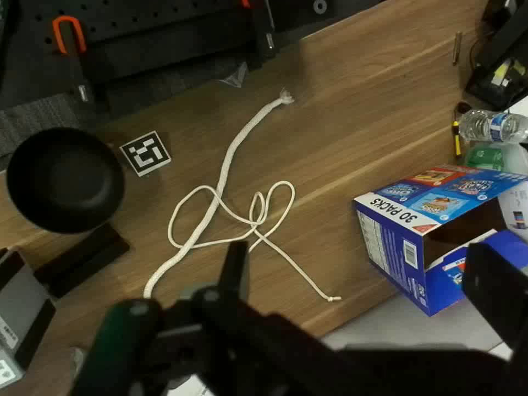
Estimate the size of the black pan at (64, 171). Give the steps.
Physical size ≈ 17.6 cm
Edges: (65, 128), (65, 232)
Size in pixels = 232 - 128 = 104 px
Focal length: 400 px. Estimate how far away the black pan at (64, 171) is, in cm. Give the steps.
Distance from the camera = focal length × physical size / size in pixels = 400 × 17.6 / 104 = 67.7 cm
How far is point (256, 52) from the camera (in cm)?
62.6
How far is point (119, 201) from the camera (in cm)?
69.7
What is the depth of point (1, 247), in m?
0.713
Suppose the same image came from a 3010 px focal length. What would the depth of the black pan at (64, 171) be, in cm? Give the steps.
Distance from the camera = focal length × physical size / size in pixels = 3010 × 17.6 / 104 = 509.4 cm
